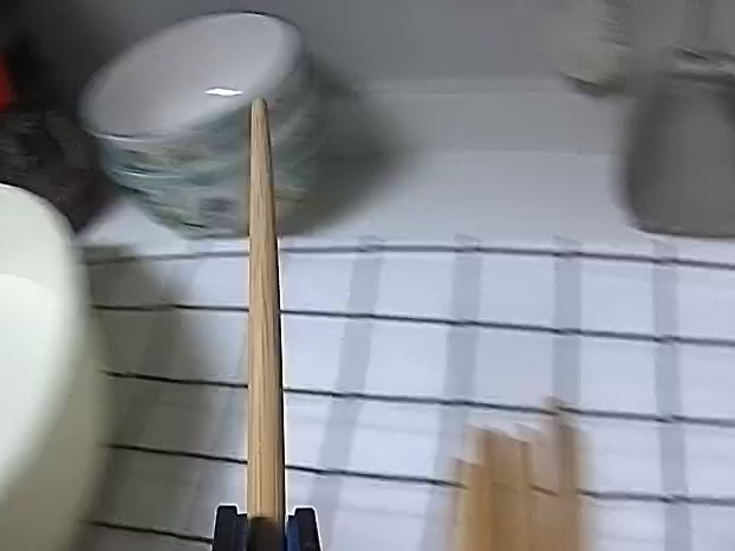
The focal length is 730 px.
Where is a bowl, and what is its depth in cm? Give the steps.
Pixel: (181, 172)
Opposite edges: (101, 153), (319, 102)
Size in pixels = sqrt((319 - 101)**2 + (153 - 102)**2) = 224 px
Real size ~ 11.2 cm
Distance = focal length * real size / size in pixels = 730 * 11.2 / 224 = 36.5 cm
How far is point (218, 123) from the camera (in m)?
0.32
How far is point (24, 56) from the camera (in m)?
0.37
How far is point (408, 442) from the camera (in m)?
0.29
